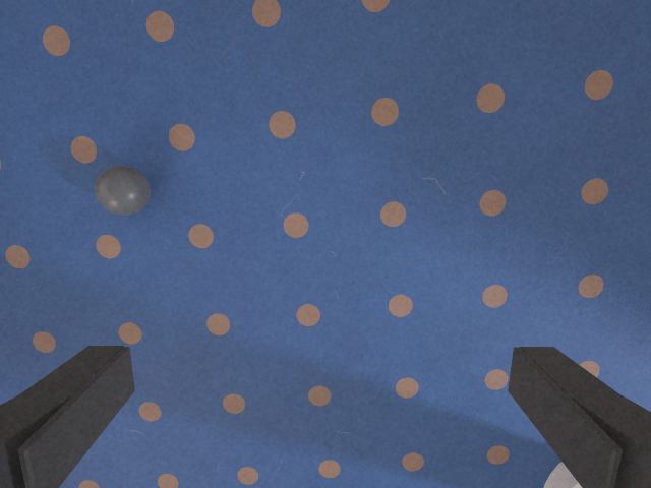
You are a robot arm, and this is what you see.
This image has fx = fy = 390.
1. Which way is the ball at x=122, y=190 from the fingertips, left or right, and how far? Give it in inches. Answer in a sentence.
The lateral offset of the ball at x=122, y=190 from the gripper fingertips is 4.0 inches to the left.
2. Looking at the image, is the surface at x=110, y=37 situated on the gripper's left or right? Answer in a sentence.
Horizontally, the surface at x=110, y=37 is offset from the gripper to the left.
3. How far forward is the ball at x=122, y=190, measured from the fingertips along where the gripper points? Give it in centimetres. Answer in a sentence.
Only counting the approach direction, the ball at x=122, y=190 is forward of the fingertip plane by 10.8 centimetres.
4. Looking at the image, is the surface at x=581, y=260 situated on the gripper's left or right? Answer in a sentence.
With the gripper as reference, the surface at x=581, y=260 sits to the right.
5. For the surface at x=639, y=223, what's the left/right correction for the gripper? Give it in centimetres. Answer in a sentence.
The side-to-side move that centers the gripper on the surface at x=639, y=223 is 17.8 centimetres to the right.
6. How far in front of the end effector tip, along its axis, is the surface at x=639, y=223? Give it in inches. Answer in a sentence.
The forward distance from the fingertips along the tool axis to the surface at x=639, y=223 is 4.9 inches.
